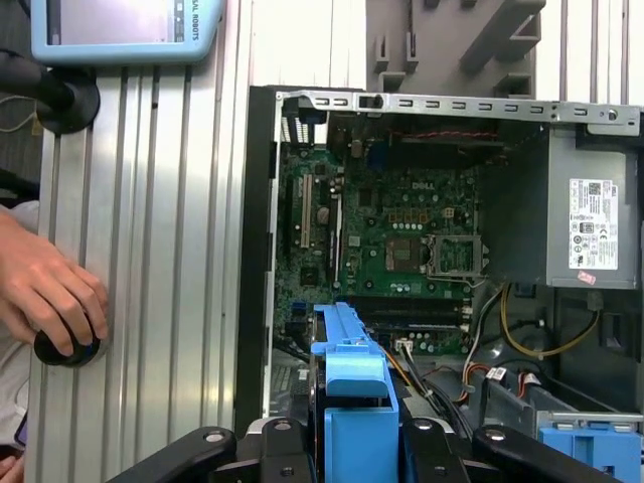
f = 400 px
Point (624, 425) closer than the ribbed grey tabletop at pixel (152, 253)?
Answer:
Yep.
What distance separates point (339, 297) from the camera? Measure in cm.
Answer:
46.6
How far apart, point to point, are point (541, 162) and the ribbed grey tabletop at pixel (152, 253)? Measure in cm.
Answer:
43.7
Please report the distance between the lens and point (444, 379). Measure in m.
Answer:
0.474
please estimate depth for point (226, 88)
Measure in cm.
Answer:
50.2
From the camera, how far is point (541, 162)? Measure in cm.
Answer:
35.3
